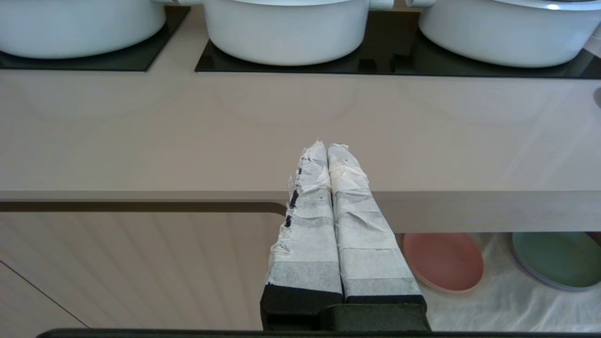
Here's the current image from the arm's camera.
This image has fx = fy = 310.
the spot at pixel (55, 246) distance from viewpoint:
39.4 cm
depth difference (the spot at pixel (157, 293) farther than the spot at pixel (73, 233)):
11.1 cm
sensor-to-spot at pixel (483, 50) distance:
55.8 cm
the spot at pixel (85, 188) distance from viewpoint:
33.4 cm
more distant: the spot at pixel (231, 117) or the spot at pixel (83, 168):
The spot at pixel (231, 117)
